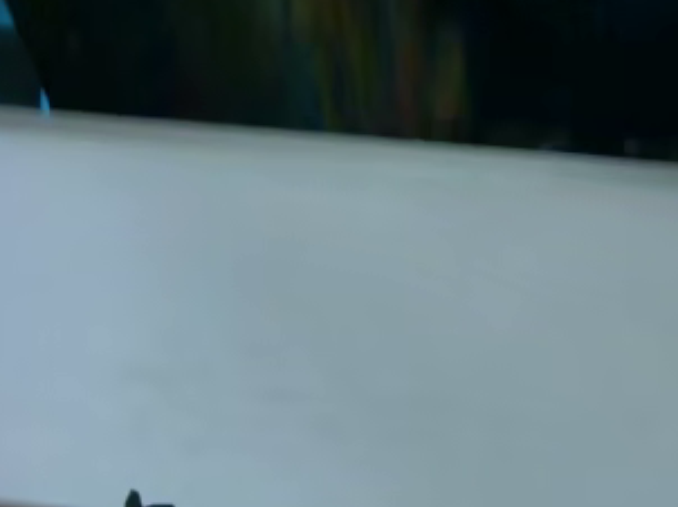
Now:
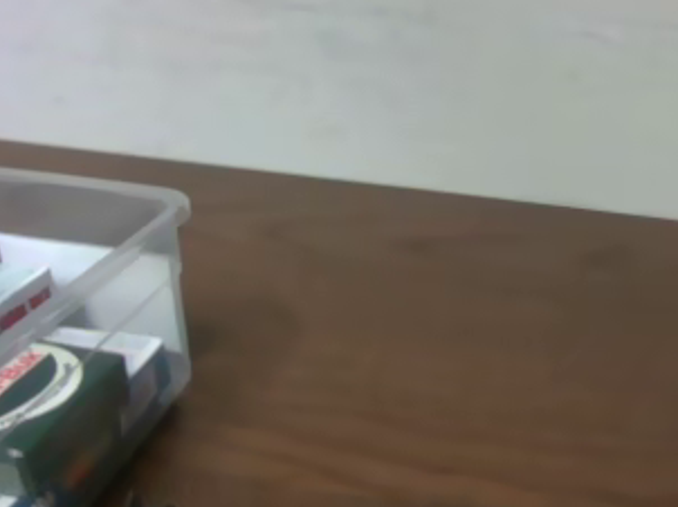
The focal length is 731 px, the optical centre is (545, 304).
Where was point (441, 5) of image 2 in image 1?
[427, 400]
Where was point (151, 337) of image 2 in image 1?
out of view
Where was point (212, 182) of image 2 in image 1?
out of view
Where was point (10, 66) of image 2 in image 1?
[44, 443]
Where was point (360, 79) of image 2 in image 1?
[354, 458]
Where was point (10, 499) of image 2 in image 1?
out of view
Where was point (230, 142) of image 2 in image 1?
out of view
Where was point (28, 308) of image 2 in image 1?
out of view
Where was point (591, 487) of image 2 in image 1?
out of view
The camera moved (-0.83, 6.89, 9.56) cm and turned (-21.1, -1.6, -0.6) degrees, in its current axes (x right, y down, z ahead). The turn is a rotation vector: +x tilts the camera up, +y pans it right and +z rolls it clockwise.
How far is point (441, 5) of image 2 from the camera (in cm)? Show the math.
Same point in image 1: (427, 400)
Lens distortion: small
Without the rotation = (427, 400) rotated by (21.1, 1.6, 0.6) degrees = (446, 126)
Disparity in y = 126 - 5 = 121 px
Pixels from centre = 126 - 304 = -178 px
Depth = (focal length · move down - pixels from centre · move ahead) / disparity = (731 · 6.89 - (-178) · 9.56) / 121 = (5036.59 - (-1701.68)) / 121 = 6738.27 / 121 = 55.7 cm
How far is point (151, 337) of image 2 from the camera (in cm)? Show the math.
Same point in image 1: out of view, so can't triangulate
Depth ≈ 34.5 cm
